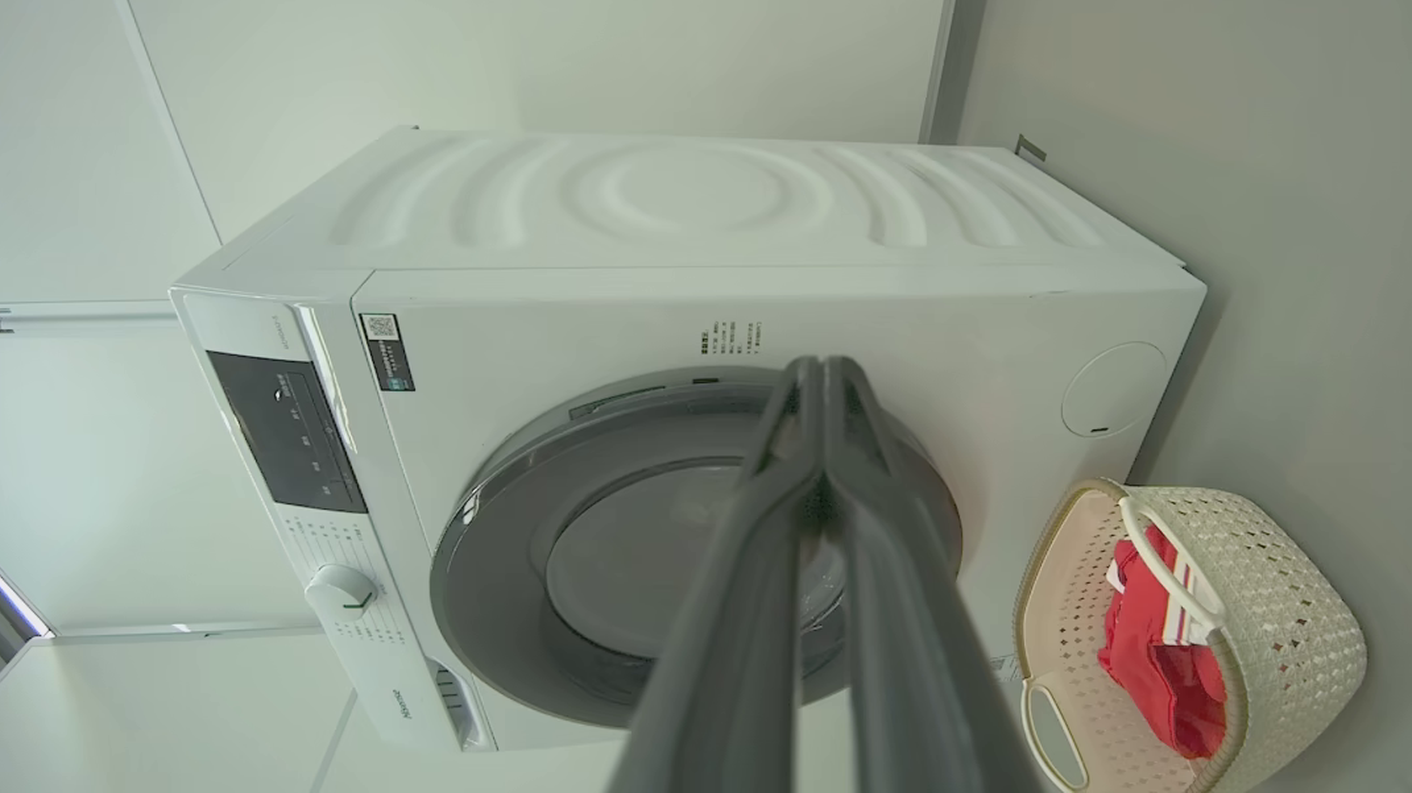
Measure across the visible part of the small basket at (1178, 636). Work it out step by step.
True size ≈ 28.3 cm
Edges: (1018, 636), (1361, 636)
Size in pixels = 1361 - 1018 = 343 px
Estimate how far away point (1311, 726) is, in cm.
41.7
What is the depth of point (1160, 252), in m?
0.618
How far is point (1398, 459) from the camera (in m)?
0.422
